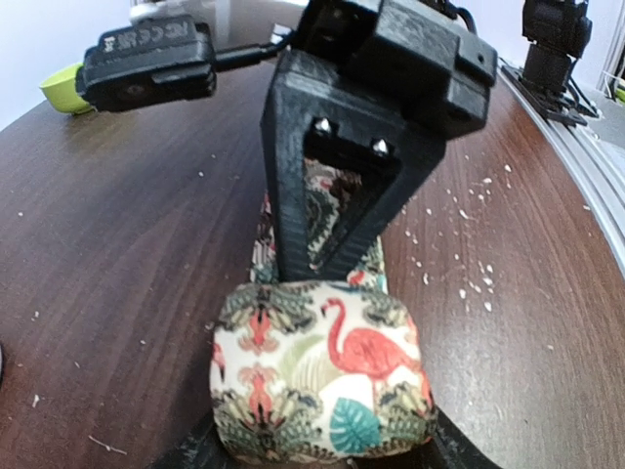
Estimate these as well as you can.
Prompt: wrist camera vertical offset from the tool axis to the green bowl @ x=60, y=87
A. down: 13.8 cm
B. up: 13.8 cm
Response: B

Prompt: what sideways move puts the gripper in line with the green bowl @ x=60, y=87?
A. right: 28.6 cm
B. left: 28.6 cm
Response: B

